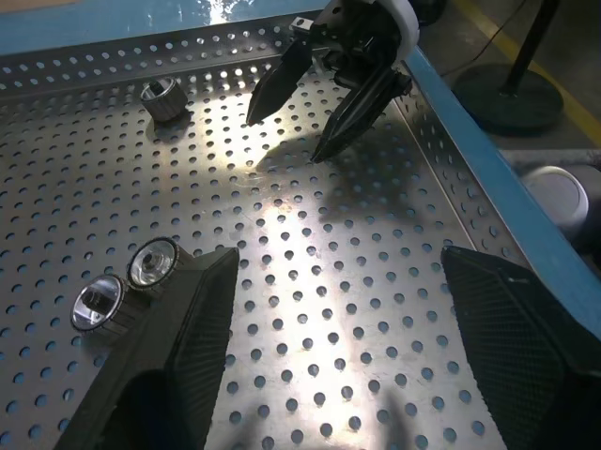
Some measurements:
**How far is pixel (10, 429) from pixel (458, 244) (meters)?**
0.264 meters

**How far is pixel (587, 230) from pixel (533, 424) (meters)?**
0.267 meters

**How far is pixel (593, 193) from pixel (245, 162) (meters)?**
0.279 meters

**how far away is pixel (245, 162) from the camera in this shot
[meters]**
0.278 meters

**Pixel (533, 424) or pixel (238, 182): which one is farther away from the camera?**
pixel (238, 182)

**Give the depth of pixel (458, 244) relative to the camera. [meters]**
0.227 meters

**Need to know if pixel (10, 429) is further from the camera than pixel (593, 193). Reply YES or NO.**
NO

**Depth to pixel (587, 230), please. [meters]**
0.267 meters

